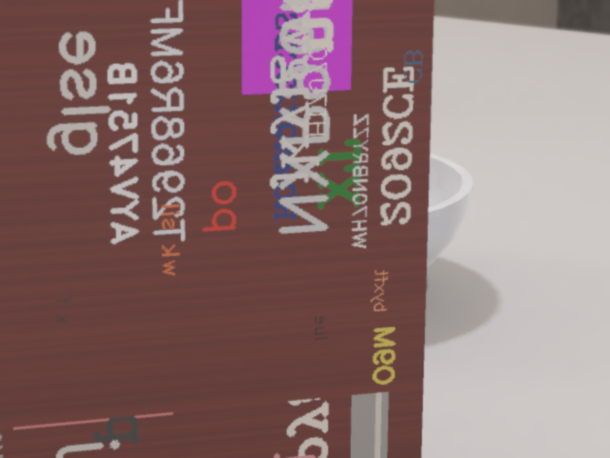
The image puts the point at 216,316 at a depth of 349 millimeters.
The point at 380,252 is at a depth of 355 millimeters.
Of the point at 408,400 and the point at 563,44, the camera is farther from the point at 563,44.
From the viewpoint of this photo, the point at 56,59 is 327 millimeters away.
